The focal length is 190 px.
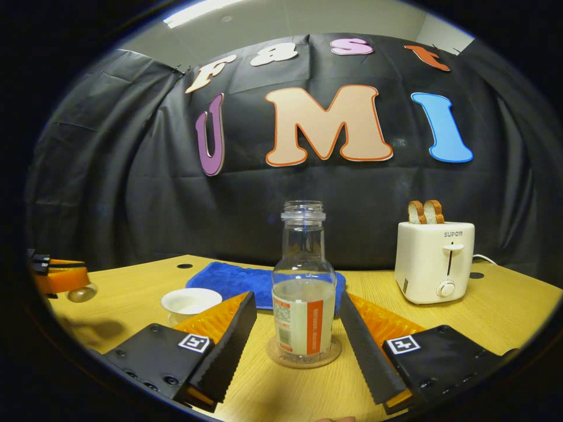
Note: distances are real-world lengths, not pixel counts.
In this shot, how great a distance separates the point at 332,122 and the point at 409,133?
8.68 inches

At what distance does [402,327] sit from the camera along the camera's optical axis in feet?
0.235

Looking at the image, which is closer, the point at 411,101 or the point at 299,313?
the point at 299,313

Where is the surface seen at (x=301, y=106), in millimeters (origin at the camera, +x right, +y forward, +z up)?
(47, 467, 348)

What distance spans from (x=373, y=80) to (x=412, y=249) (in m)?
0.584

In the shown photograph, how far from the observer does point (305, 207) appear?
160mm

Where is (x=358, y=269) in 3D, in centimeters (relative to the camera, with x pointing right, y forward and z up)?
(22.0, 48.7, -19.6)

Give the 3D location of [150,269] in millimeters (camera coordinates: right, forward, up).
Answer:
(-423, 460, -200)

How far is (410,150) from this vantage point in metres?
0.388

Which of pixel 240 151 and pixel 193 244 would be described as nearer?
pixel 240 151

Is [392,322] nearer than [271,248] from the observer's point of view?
Yes

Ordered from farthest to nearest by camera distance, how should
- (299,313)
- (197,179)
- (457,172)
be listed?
(197,179)
(457,172)
(299,313)

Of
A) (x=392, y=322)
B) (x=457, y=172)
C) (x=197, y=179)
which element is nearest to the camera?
(x=392, y=322)

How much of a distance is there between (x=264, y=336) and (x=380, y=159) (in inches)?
19.63

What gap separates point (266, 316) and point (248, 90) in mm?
770

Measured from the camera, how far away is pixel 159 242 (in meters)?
0.624

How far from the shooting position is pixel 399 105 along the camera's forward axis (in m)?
0.388

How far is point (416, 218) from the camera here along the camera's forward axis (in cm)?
30.0

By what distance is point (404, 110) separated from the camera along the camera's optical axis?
384 mm

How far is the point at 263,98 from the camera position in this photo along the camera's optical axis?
20.87 inches

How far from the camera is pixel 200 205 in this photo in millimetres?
645

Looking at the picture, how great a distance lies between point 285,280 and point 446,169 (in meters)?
0.524

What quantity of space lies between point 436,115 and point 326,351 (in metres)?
0.685
